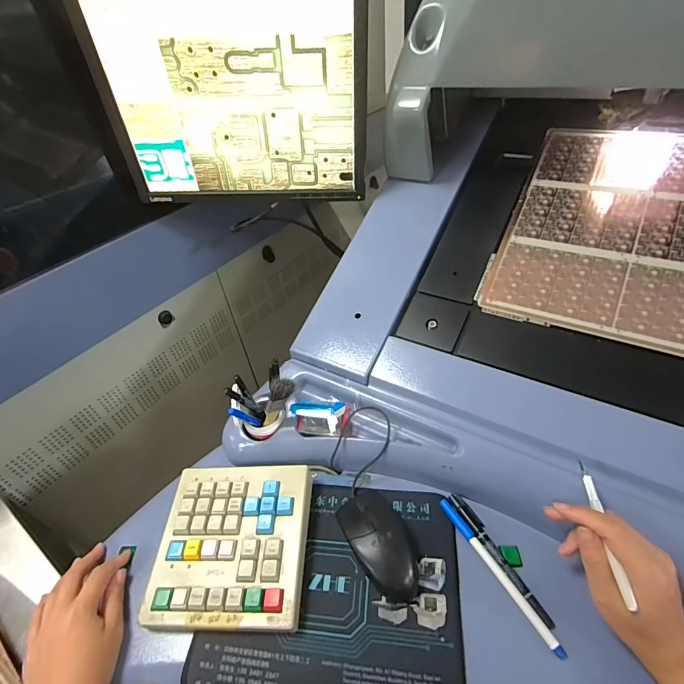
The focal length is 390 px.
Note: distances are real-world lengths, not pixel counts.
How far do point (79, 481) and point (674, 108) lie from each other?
1166 millimetres

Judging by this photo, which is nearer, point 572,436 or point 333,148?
point 572,436

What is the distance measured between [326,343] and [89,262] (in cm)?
45.3

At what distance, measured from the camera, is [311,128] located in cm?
57.4

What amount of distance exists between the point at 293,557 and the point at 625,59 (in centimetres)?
155.0

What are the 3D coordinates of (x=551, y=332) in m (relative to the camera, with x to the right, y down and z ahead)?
(0.248, -0.011, 0.462)

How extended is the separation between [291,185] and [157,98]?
0.714ft

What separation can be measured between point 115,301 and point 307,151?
446 mm

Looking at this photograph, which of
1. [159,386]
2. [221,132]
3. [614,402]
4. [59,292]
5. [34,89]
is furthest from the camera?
[34,89]

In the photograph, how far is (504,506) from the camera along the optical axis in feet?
1.402

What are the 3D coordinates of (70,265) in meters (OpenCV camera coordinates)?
(-0.452, -0.128, 0.648)

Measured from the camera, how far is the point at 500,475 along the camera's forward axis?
16.67 inches

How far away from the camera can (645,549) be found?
0.310 m

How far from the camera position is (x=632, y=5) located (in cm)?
108.4

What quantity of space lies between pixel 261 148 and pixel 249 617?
60.5cm

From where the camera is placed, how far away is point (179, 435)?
101.3 centimetres

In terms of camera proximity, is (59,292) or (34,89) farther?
(34,89)

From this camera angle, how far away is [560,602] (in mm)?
372

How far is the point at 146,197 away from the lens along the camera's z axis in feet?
2.148

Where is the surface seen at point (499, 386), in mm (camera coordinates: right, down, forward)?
(187, 53, 462)

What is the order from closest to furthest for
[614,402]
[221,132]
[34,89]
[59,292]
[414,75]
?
[614,402]
[414,75]
[221,132]
[59,292]
[34,89]

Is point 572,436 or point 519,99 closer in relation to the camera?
point 572,436

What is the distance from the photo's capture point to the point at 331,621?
379mm
